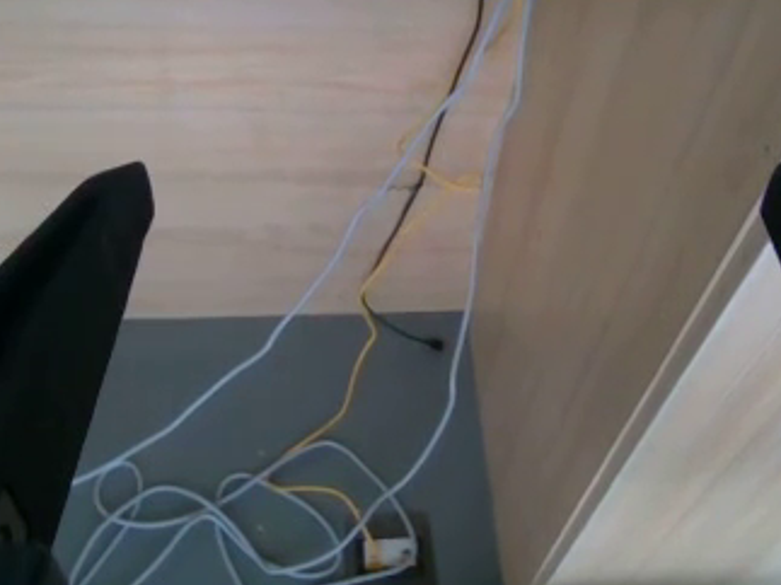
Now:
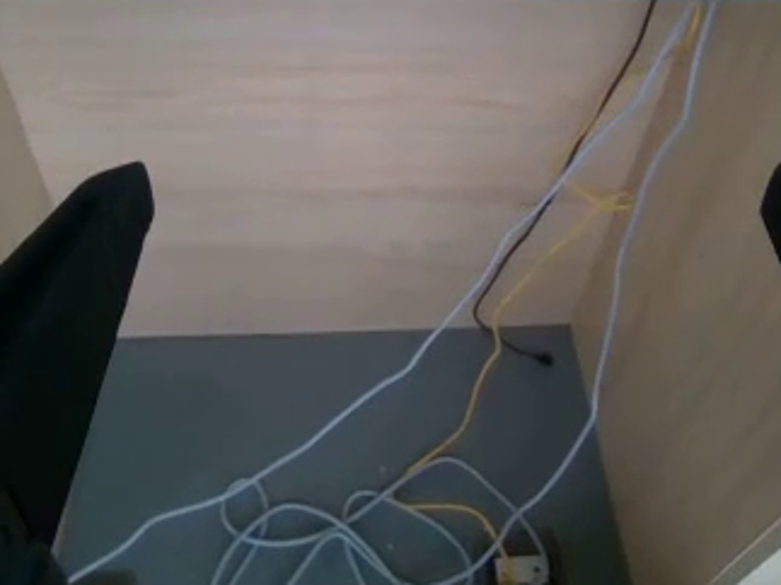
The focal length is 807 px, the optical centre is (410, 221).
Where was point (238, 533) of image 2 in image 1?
[108, 514]
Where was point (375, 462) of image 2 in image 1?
[254, 445]
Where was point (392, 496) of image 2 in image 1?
[267, 479]
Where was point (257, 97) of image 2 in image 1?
[106, 77]
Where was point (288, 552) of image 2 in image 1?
[157, 533]
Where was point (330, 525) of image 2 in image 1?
[200, 507]
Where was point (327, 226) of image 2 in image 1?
[200, 208]
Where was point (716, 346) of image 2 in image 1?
[548, 326]
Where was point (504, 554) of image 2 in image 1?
[369, 536]
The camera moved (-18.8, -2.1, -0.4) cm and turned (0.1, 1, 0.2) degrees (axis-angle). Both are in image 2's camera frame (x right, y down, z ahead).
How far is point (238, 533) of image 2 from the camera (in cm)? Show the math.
In image 1: (108, 514)
Lens distortion: small
With the camera's turn undone = (108, 514) rotated by (-0.1, -1, -0.2) degrees = (93, 519)
Shift in x = 93 - 238 = -145 px
Pixels from centre = 93 - 410 = -317 px
Depth = (focal length × move right - pixels from centre × move ahead) / shift = (807 × (-18.8) - (-317) × (-0.4)) / (-145) = (-15171.6 - 126.8) / (-145) = -15298.4 / (-145) = 105.5 cm
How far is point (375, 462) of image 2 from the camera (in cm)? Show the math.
In image 1: (254, 445)
Lens distortion: small
With the camera's turn undone = (254, 445) rotated by (-0.1, -1, -0.2) degrees = (240, 448)
Shift in x = 240 - 375 = -135 px
Pixels from centre = 240 - 410 = -170 px
Depth = (focal length × move right - pixels from centre × move ahead) / shift = (807 × (-18.8) - (-170) × (-0.4)) / (-135) = (-15171.6 - 68) / (-135) = -15239.6 / (-135) = 112.9 cm
